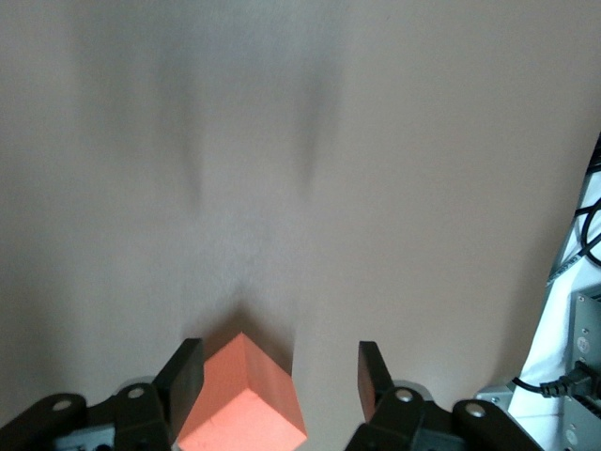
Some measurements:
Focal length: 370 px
**Where's the orange block relative to the claw, left or right?**
Left.

**Advance the TCP 3 cm along its approach direction: would it remain short of the orange block? Answer yes or no.**
Yes.

